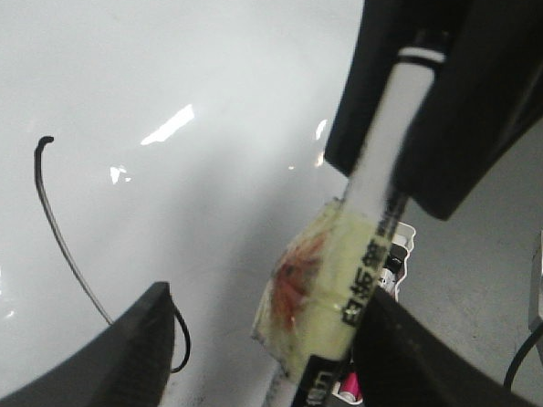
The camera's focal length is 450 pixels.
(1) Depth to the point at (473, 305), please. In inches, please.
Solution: About 51.6 in.
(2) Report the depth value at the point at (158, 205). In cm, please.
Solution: About 22.0 cm.
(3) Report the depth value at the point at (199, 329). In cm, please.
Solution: About 22.1 cm.
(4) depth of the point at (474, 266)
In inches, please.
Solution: About 55.0 in.
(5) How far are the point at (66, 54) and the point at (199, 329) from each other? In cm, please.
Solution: About 14.4 cm.
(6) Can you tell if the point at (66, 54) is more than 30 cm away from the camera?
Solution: No.
